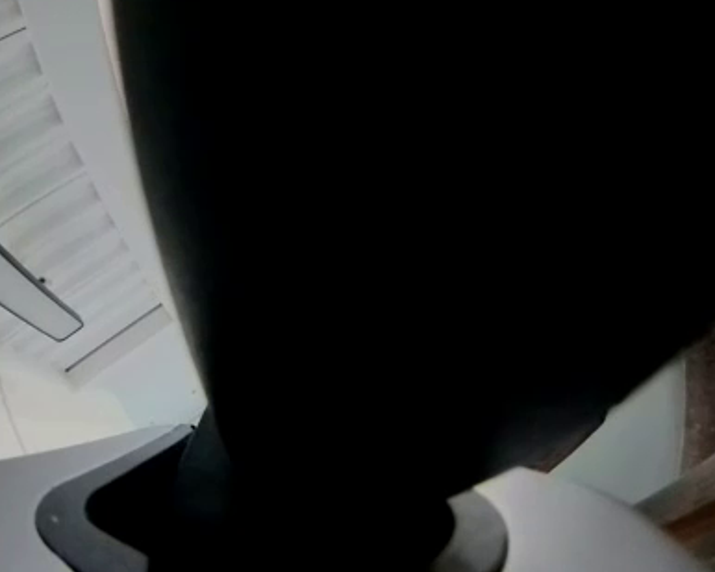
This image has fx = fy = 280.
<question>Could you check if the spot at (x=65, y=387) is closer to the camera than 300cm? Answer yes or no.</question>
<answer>Yes</answer>
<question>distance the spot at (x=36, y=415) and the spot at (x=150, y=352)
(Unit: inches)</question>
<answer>57.8in</answer>
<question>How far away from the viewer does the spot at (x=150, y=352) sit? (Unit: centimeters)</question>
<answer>231.9cm</answer>
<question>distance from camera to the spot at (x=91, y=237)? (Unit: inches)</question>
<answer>43.9in</answer>
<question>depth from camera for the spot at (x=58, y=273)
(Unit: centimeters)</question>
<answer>102.6cm</answer>
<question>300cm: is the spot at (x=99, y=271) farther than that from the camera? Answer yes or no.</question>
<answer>No</answer>
